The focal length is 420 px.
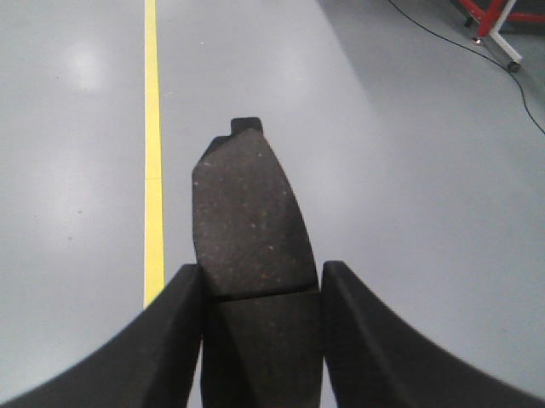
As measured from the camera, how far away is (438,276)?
52.20 inches

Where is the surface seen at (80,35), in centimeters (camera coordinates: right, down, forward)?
(-84.6, -70.2, 196.4)

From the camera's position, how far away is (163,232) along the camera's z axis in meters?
1.280

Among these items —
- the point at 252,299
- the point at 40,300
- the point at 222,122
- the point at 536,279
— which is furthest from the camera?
the point at 222,122

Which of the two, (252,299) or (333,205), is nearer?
(252,299)

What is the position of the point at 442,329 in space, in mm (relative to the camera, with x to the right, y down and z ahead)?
(511, 409, 1206)

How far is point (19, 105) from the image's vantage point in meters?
1.585

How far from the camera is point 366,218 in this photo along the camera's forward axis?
1.446m

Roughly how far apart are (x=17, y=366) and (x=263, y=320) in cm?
110.5

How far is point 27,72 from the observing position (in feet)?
5.672

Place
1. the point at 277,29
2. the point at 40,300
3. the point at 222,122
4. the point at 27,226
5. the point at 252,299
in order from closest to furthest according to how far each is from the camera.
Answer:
the point at 252,299 → the point at 40,300 → the point at 27,226 → the point at 222,122 → the point at 277,29

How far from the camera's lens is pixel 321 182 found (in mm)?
1532

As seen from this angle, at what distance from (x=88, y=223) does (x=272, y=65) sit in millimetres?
1168

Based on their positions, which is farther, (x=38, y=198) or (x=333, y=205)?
(x=333, y=205)

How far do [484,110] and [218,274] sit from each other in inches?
86.77

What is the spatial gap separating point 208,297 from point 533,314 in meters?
1.483

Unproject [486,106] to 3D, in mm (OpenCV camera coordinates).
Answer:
(1080, -384, 2045)

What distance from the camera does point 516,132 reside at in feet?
6.331

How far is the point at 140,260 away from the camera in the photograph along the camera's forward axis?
3.961ft

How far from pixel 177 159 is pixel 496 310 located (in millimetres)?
1136

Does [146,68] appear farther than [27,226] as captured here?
Yes

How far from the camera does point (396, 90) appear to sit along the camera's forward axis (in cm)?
203.2

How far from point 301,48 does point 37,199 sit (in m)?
1.449
